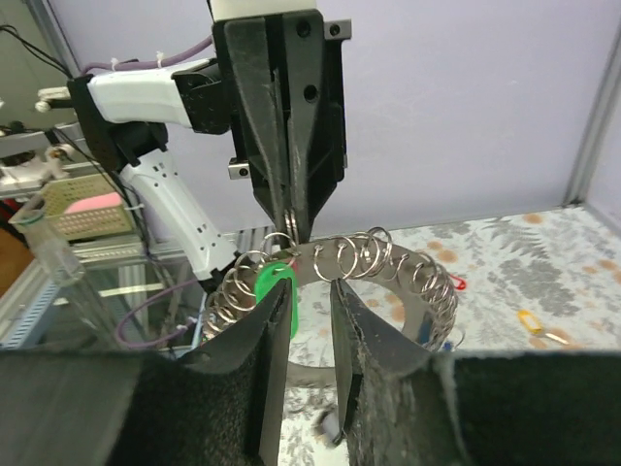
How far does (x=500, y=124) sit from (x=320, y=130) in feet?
2.356

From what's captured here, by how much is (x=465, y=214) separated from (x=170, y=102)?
0.757m

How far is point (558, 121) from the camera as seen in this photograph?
79.7 cm

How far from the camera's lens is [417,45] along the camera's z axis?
0.696m

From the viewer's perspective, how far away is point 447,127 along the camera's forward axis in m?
0.793

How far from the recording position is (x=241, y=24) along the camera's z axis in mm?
194

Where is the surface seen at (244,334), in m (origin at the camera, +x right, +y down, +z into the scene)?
(-0.016, 0.023, 0.089)

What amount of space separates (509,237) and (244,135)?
72.5 cm

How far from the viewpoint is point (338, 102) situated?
23.3 cm

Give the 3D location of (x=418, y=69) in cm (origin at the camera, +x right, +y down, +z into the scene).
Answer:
(20.0, -32.1, 72.1)

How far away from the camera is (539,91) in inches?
29.84

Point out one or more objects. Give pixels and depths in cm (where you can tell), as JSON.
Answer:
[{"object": "keyring", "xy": [432, 291]}, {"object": "yellow tag", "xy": [529, 320], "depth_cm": 61.5}, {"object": "red tag", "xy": [459, 283]}, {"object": "green-tagged key", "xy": [265, 281]}]

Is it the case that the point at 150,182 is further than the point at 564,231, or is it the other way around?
the point at 564,231

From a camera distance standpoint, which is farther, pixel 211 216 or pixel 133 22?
pixel 211 216

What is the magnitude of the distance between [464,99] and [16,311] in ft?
3.321

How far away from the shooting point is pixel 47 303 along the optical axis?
0.785m

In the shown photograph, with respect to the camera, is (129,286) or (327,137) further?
(129,286)

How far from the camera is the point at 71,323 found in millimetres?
754
